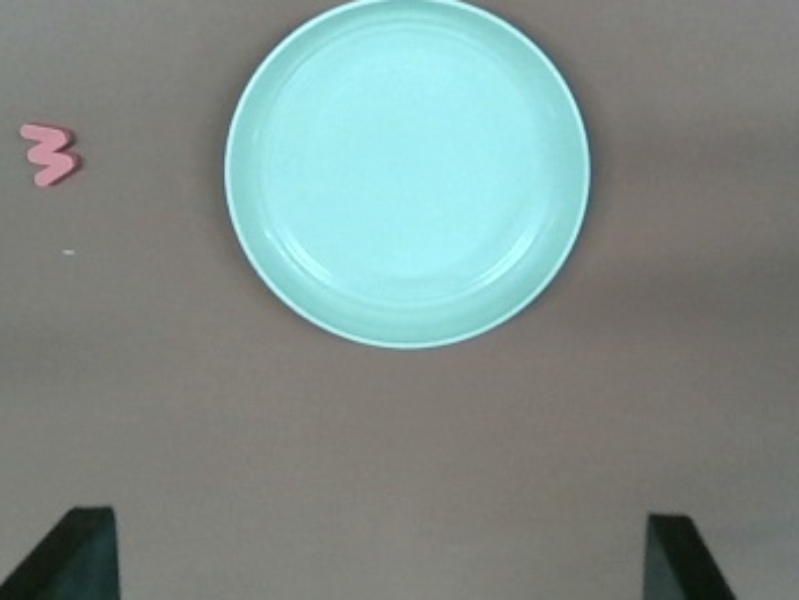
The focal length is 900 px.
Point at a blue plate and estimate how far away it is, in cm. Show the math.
Location: (408, 167)
Edges: (225, 171), (589, 171)
Apparent span = 589 - 225 = 364 px
Actual span ≈ 19.9 cm
Distance = focal length * actual span / apparent span = 900 * 19.9 / 364 = 49.2 cm
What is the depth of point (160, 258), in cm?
52.3
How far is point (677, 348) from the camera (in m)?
0.551
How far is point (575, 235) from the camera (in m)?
0.504
